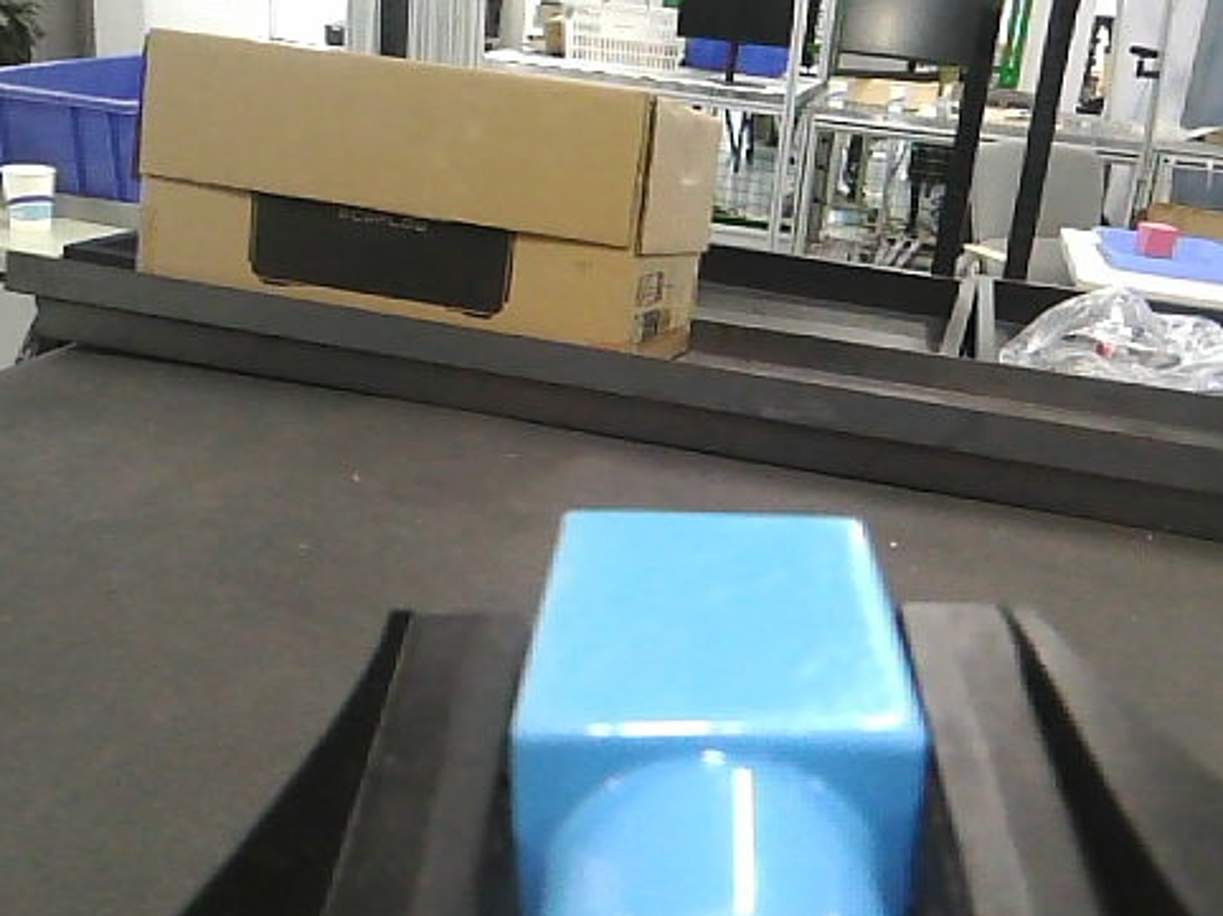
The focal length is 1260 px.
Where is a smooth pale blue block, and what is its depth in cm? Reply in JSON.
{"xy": [719, 729], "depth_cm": 8.8}
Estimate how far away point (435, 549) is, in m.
0.828
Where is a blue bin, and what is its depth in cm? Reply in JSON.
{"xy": [72, 115], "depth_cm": 170.2}
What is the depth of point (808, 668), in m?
0.096
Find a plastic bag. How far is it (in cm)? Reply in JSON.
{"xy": [1102, 336], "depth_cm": 162.2}
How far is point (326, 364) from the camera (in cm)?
109.3
